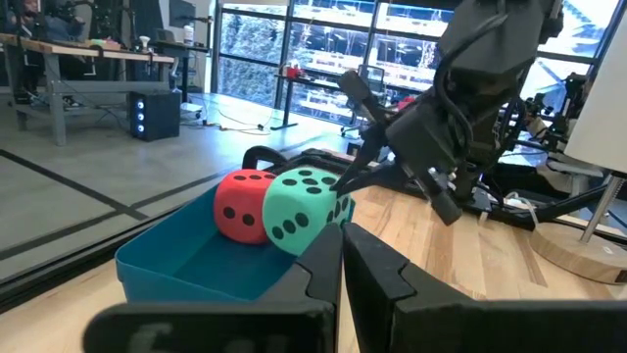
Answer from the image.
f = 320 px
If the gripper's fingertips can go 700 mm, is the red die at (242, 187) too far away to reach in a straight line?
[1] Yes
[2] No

2

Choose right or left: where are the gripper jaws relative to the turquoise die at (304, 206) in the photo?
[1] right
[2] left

1

